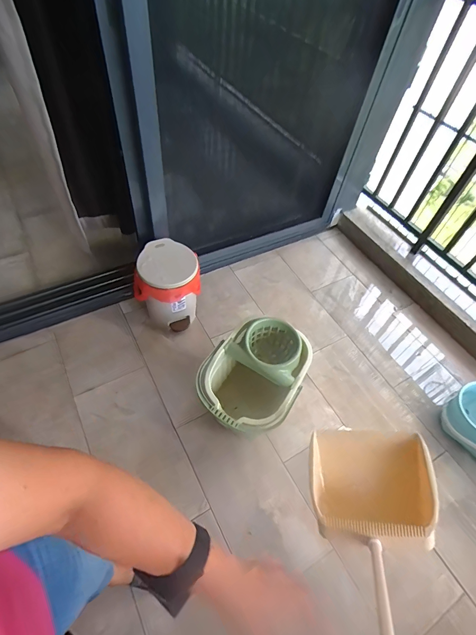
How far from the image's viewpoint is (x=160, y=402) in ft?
4.698

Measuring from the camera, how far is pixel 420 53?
4.903 ft

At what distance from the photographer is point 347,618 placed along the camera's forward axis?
1.034 meters

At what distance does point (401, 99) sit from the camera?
1636 mm

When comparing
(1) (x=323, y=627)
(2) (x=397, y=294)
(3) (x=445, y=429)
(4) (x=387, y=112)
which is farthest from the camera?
(2) (x=397, y=294)

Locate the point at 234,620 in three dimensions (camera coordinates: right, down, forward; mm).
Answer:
(-13, 969, 1060)

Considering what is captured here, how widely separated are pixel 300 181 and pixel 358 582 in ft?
6.490

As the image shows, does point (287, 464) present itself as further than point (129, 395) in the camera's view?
No

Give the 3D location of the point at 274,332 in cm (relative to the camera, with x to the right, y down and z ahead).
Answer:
(14.4, 5.9, 129.5)

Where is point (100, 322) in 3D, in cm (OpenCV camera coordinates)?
(-71.7, 2.6, 172.5)

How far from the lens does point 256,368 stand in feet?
3.941

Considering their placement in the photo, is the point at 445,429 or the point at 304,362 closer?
the point at 304,362

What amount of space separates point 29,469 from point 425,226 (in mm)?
2099

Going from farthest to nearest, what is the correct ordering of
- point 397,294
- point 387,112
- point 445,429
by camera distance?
point 397,294 → point 387,112 → point 445,429

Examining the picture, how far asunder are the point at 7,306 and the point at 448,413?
2.145 metres

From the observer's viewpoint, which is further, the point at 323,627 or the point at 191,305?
the point at 191,305

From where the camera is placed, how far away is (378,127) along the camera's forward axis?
5.605ft

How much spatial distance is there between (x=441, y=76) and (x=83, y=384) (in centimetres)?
212.8

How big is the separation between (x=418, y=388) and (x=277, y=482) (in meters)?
0.796

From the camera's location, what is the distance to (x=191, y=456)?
4.406 feet

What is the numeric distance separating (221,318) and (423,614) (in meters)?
1.322

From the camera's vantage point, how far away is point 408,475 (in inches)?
32.57

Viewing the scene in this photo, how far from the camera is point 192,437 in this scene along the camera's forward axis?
4.495 feet
